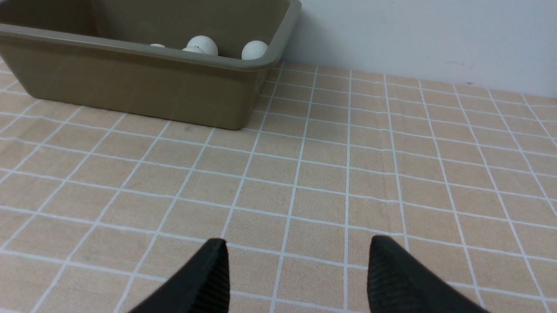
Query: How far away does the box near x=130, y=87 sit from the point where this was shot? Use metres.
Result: 0.387
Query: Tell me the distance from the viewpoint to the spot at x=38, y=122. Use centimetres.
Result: 39.7
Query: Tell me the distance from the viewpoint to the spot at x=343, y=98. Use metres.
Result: 0.497
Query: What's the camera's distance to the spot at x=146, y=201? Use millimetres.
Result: 324
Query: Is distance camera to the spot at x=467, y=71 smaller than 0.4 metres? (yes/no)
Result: No.
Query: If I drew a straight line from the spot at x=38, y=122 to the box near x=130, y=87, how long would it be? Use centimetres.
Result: 10.2
